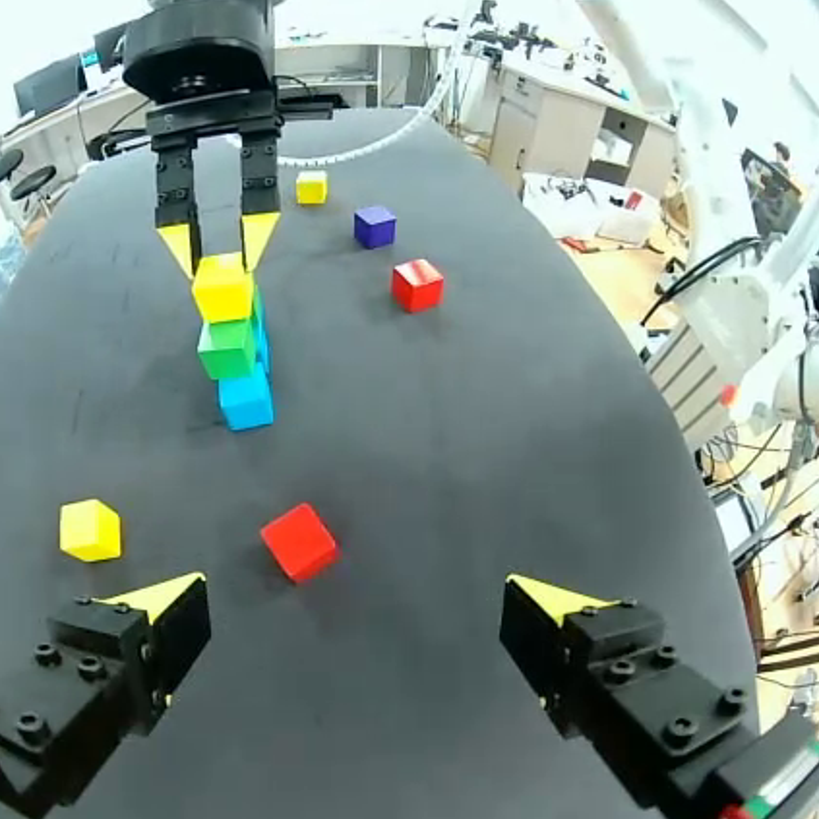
With pixel rows counted downward from the top edge, which has the smaller row number, the yellow cube at x=88, y=521 or the blue cube at x=376, y=221?
a) the yellow cube b) the blue cube
-> b
Imagine looking back at the camera from the far side of the scene. Would the green cube at x=225, y=347 be on your left or right compared to the blue cube at x=376, y=221?
a) right b) left
-> a
Suppose the image were accidentally flipped horizontally. Would the red cube at x=299, y=539 then show up to the left or right of the yellow cube at x=88, y=521?
a) left b) right
-> a
Should the camera swing left or right to bring the yellow cube at x=88, y=521 toward the centre of the view?
a) right b) left
-> b
Which half of the frame is the worse place to drop a tool that must not touch the green cube at x=225, y=347, left or right?
a) left b) right
-> a
First claim: the green cube at x=225, y=347 is not nearer the camera than the blue cube at x=376, y=221. Second claim: the blue cube at x=376, y=221 is not nearer the camera than the green cube at x=225, y=347. Which is accurate, the first claim or the second claim?
a) the second claim b) the first claim
-> a
